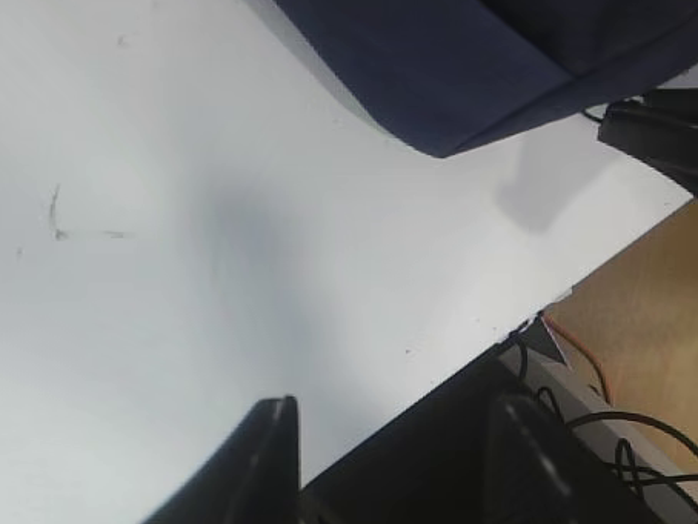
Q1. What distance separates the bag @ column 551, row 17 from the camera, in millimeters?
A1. About 211 millimeters.

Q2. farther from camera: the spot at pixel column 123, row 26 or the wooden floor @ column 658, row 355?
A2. The wooden floor @ column 658, row 355.

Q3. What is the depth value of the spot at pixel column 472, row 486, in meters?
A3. About 0.720 meters.

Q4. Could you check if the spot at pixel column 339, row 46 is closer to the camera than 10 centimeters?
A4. No.

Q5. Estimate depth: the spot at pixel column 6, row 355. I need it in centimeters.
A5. About 30.4 centimeters.

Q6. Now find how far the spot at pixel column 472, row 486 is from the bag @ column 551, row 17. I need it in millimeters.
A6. About 585 millimeters.

